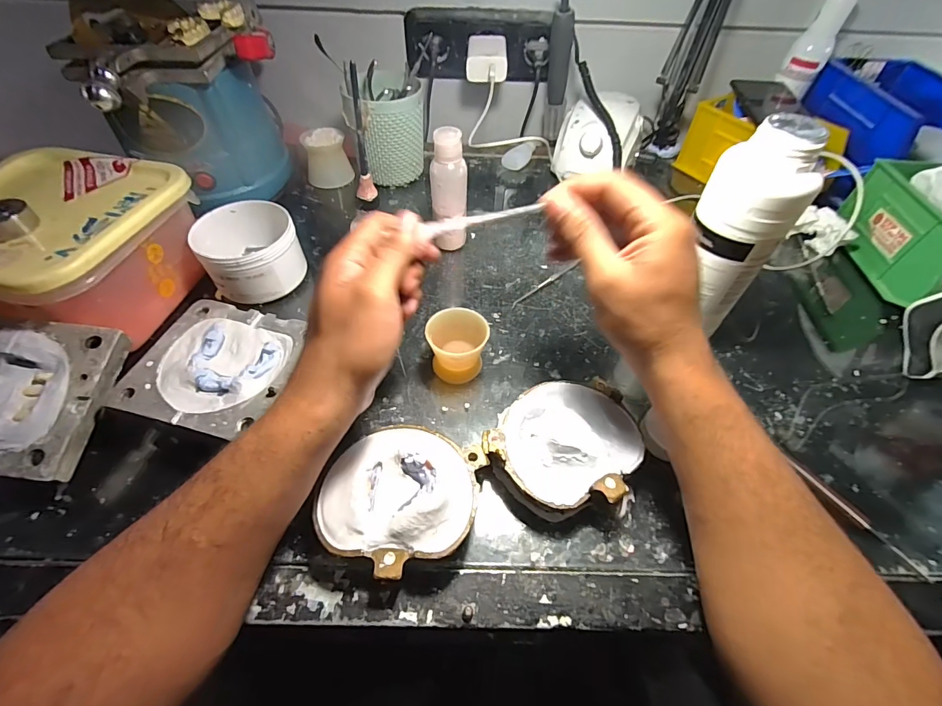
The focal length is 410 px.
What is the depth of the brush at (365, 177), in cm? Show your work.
Edge pixels: (354, 61), (363, 202)
Real size across the line of sight ≈ 11.9 cm
Size in the image = √((363 - 354)² + (202 - 61)²) = 141 px
Depth = focal length · real size / size in the image = 410 · 11.9 / 141 = 34.6 cm
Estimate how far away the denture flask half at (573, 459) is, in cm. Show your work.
Edge pixels: (483, 449), (645, 449)
Real size across the line of sight ≈ 12.3 cm
Size in the image = 645 - 483 = 162 px
Depth = focal length · real size / size in the image = 410 · 12.3 / 162 = 31.1 cm
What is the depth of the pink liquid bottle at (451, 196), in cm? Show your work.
Edge pixels: (448, 126), (448, 251)
Real size across the line of sight ≈ 13.1 cm
Size in the image = 251 - 126 = 125 px
Depth = focal length · real size / size in the image = 410 · 13.1 / 125 = 43.0 cm
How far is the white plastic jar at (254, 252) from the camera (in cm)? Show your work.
Edge pixels: (191, 249), (302, 249)
Real size across the line of sight ≈ 11.2 cm
Size in the image = 302 - 191 = 111 px
Depth = focal length · real size / size in the image = 410 · 11.2 / 111 = 41.4 cm
